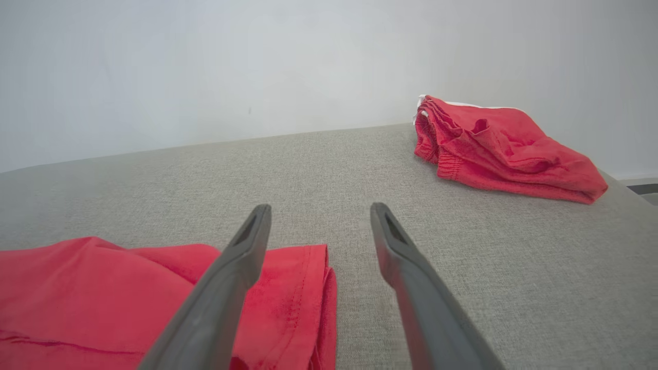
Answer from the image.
Operator: Measure how far the spot at pixel [114, 72] and the spot at pixel [241, 182] are from each other. (Unit: inches) Tell me briefly.
Robot: Between the spot at pixel [114, 72] and the spot at pixel [241, 182], the distance is 18.4 inches.
Operator: Measure how far the spot at pixel [337, 201] and the spot at pixel [369, 242] are from each other. (Unit: inches) Tell me briefly.
Robot: Between the spot at pixel [337, 201] and the spot at pixel [369, 242], the distance is 2.3 inches.
Operator: Measure how far the spot at pixel [187, 94] and the spot at pixel [104, 41] are from each other. (Unit: inches) Tell me briefly.
Robot: Between the spot at pixel [187, 94] and the spot at pixel [104, 41], the distance is 6.7 inches.
